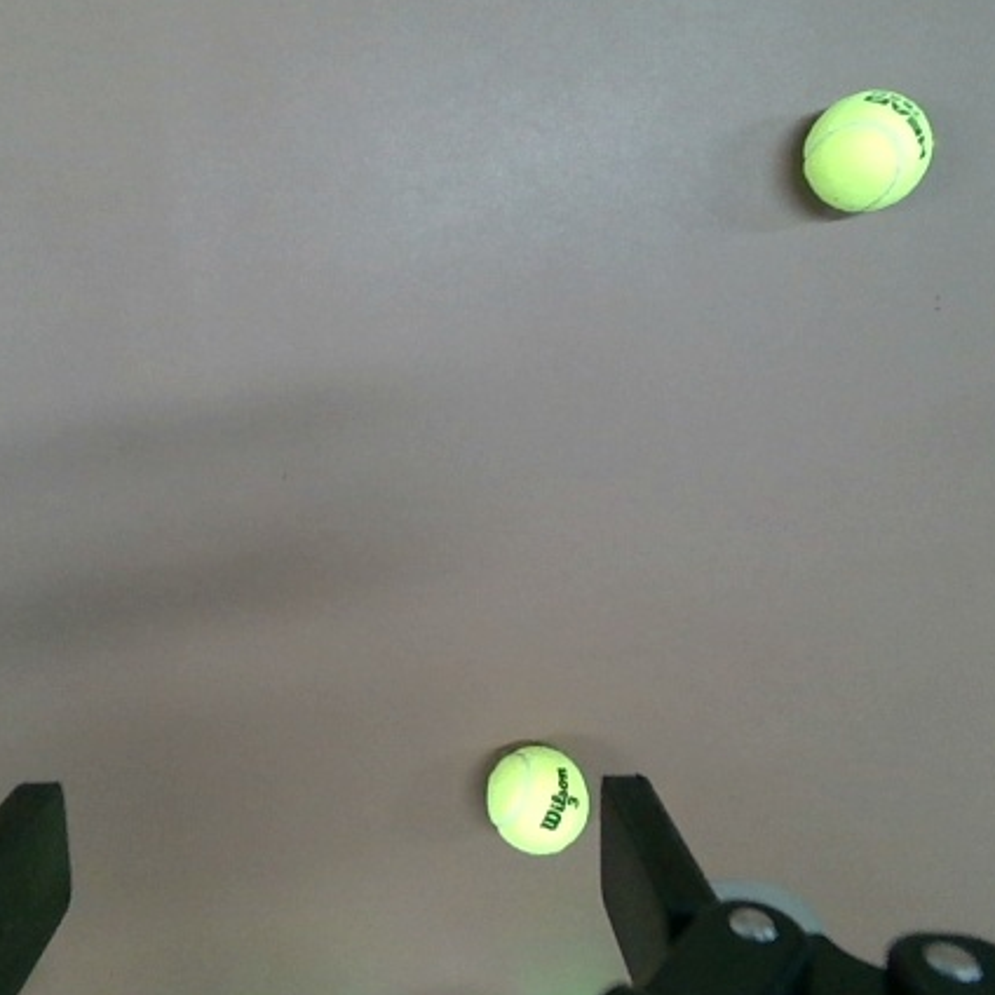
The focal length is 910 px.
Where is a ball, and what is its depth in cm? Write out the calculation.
Location: (867, 151)
Edge pixels: (849, 96), (885, 205)
Size in the image = √((885 - 849)² + (205 - 96)²) = 115 px
Physical size ≈ 6.4 cm
Depth = focal length · physical size / size in the image = 910 · 6.4 / 115 = 50.6 cm
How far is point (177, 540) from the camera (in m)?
0.600
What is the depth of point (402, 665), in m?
0.620
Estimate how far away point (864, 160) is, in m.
0.500
